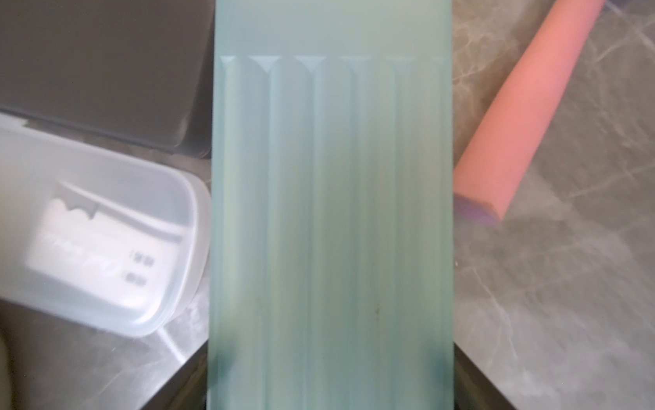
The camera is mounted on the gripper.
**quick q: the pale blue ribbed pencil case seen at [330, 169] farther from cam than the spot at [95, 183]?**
No

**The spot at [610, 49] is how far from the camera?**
Estimated at 0.13 m.

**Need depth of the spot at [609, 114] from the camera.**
Looks like 0.13 m.

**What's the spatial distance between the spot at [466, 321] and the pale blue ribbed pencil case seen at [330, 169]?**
My estimate is 0.10 m.

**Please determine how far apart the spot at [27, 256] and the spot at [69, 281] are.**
approx 0.02 m

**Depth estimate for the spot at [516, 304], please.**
Its depth is about 0.13 m.

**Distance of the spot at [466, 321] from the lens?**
Maybe 0.13 m.

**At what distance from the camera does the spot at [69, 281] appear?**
0.12 m or so.

